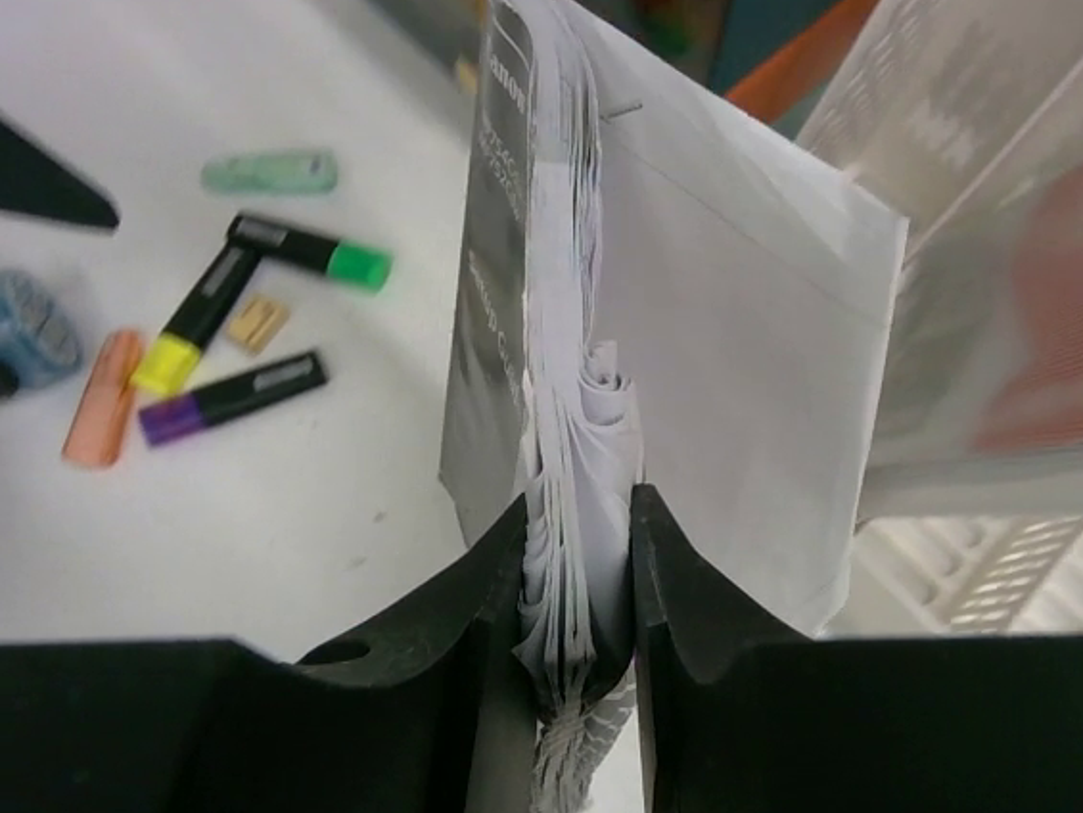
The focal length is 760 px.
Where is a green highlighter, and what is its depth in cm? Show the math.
Position in the image: (303, 171)
Endpoints: (202, 172), (338, 172)
Span in the image = 338 − 202 = 136 px
Real span ≈ 8.8 cm
Distance = focal length × real span / span in the image = 760 × 8.8 / 136 = 49.2 cm
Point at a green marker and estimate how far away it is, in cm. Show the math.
Position in the image: (347, 261)
Endpoints: (231, 225), (388, 274)
Span in the image = √((388 − 231)² + (274 − 225)²) = 164 px
Real span ≈ 10.6 cm
Distance = focal length × real span / span in the image = 760 × 10.6 / 164 = 49.1 cm
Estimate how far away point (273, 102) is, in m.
0.520
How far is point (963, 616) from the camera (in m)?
0.432
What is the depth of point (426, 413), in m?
0.456
